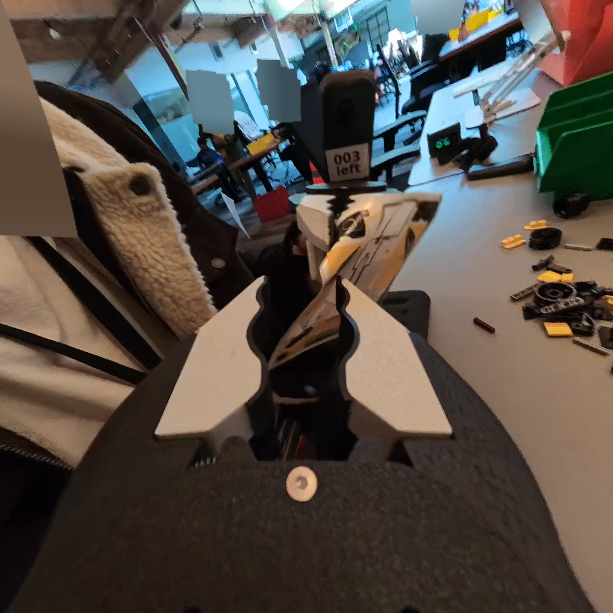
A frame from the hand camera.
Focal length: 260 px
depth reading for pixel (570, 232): 13.0 inches
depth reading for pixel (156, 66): 192.7 inches
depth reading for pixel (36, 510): 5.8 inches
